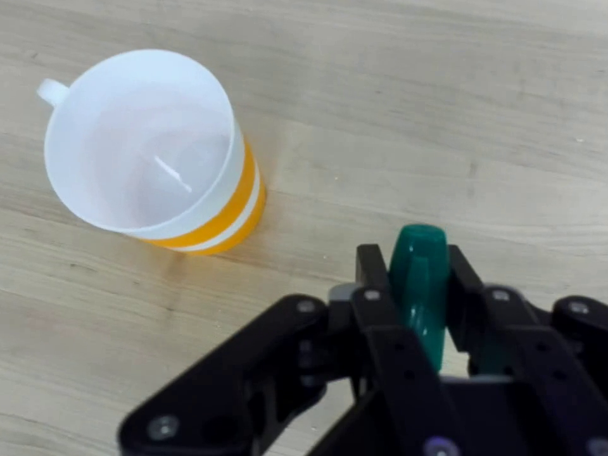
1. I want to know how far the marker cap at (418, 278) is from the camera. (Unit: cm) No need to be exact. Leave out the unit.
15
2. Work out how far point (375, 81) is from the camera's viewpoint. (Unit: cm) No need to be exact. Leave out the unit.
26
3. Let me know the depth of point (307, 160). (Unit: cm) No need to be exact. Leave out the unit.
26
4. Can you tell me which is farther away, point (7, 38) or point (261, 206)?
point (7, 38)
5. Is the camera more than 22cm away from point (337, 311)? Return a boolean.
False
